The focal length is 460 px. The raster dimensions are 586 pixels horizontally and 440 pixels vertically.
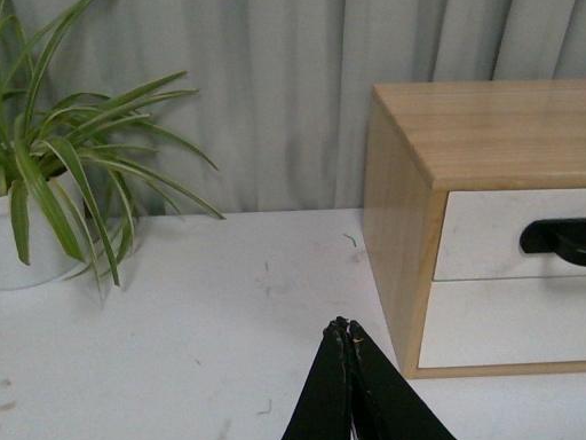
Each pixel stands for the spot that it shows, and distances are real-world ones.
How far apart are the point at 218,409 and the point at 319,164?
0.361 meters

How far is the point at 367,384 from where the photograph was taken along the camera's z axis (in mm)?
77

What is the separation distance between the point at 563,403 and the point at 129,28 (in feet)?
1.938

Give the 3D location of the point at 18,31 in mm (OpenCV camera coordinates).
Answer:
(-312, -214, 514)

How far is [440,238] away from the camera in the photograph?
33.5 centimetres

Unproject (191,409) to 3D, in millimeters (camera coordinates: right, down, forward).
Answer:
(-89, 166, 398)

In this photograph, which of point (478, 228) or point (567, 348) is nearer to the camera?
point (478, 228)

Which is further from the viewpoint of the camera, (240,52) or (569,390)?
(240,52)

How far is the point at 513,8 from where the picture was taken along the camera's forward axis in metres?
0.520

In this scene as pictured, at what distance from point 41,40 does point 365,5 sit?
1.225ft

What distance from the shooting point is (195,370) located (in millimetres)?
434

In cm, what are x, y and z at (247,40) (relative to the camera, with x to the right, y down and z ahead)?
(-5.4, -21.6, 55.1)

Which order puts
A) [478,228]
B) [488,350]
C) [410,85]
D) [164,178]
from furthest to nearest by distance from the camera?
[164,178]
[410,85]
[488,350]
[478,228]

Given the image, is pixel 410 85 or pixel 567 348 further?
pixel 410 85

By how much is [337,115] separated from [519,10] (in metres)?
0.239

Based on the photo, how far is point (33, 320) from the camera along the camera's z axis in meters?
0.494

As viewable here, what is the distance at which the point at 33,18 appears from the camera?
1.683 feet

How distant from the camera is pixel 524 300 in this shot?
14.50 inches

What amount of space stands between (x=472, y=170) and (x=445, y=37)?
290 mm

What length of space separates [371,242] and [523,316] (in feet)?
0.699

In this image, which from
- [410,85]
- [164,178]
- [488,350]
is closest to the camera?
[488,350]

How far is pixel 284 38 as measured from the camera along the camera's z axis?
1.792 ft

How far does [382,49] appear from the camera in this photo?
0.547m
